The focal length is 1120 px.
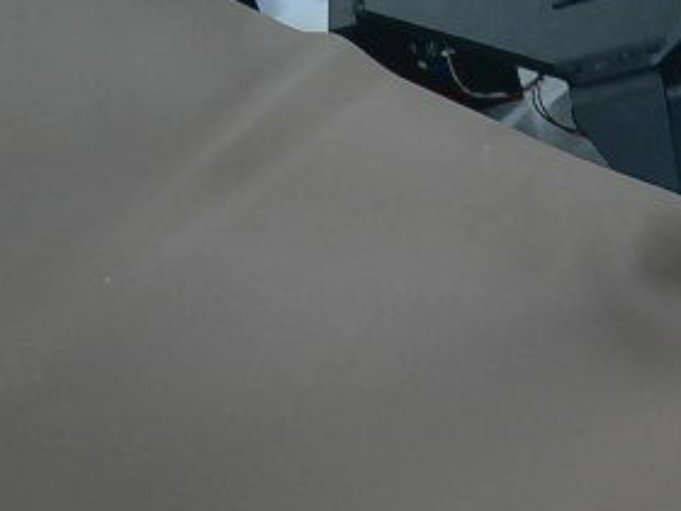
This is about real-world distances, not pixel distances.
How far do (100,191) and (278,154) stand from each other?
11.2cm

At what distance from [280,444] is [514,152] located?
210mm

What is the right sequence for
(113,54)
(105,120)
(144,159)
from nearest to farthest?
(144,159) → (105,120) → (113,54)

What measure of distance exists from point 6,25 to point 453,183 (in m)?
0.454

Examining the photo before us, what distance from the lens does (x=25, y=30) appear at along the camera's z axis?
0.896 m

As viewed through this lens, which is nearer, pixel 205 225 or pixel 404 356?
pixel 404 356

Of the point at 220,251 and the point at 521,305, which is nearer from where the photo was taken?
the point at 521,305

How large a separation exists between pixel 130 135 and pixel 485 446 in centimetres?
36.6

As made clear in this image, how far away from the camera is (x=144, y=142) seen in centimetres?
73.3

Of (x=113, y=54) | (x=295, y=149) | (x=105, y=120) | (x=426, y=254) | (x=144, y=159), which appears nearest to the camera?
(x=426, y=254)

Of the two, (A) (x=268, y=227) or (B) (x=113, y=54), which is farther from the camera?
(B) (x=113, y=54)

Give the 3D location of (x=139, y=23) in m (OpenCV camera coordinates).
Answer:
(-0.140, -0.164, 0.851)

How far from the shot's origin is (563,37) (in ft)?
2.097

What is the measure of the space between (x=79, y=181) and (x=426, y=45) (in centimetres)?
22.8

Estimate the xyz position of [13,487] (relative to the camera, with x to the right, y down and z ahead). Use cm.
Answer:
(-15.2, 11.0, 54.7)

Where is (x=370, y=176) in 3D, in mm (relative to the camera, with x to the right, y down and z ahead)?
(17, -44, 636)

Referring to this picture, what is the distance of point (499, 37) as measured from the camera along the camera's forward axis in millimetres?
658

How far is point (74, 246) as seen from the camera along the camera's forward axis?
674mm

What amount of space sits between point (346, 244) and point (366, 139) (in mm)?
88

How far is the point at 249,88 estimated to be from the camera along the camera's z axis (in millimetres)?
741

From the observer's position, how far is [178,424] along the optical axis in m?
0.543

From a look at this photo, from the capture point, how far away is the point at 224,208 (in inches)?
25.81

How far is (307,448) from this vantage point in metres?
0.505
